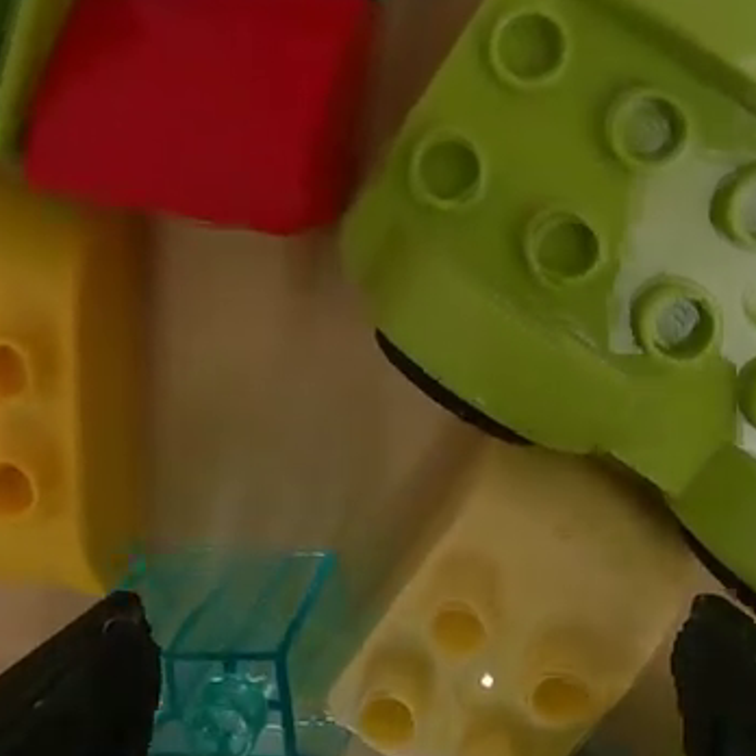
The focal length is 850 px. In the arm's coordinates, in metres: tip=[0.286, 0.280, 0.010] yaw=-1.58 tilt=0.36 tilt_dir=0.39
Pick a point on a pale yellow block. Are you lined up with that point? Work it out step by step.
Pale yellow block: at (476, 641)
Spot straight below the gripper: (431, 577)
Gap right in the picture ≈ 0.006 m
Gap up in the picture ≈ -0.009 m
Picture right, in the arm's axes = (cos(yaw), sin(yaw)) = (cos(-1.58), sin(-1.58)) = (-0.009, -1.000)
Picture up, in the arm's axes = (-sin(yaw), cos(yaw)) = (1.000, -0.009)
Move = gap right · picture right + gap up · picture up = 0.006 · (-0.009, -1.000) + (-0.009) · (1.000, -0.009) = (-0.009, -0.006) m
Goal = tip + move = (0.286, 0.280) + (-0.009, -0.006) = (0.277, 0.274) m
Distance to move = √((-0.009)² + (-0.006)²) = 0.011 m
Lined up (within 0.02 m)? 0.011 < 0.02, so yes
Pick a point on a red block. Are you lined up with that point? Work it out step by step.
Red block: at (203, 90)
Spot straight below the gripper: (431, 577)
Gap right in the picture ≈ -0.024 m
Gap up in the picture ≈ 0.062 m
Picture right, in the arm's axes = (cos(yaw), sin(yaw)) = (cos(-1.58), sin(-1.58)) = (-0.009, -1.000)
Picture up, in the arm's axes = (-sin(yaw), cos(yaw)) = (1.000, -0.009)
Move = gap right · picture right + gap up · picture up = -0.024 · (-0.009, -1.000) + 0.062 · (1.000, -0.009) = (0.062, 0.023) m
Goal = tip + move = (0.286, 0.280) + (0.062, 0.023) = (0.348, 0.303) m
Distance to move = √(0.062² + 0.023²) = 0.066 m
Lined up (within 0.02 m)? 0.066 ≥ 0.02, so no
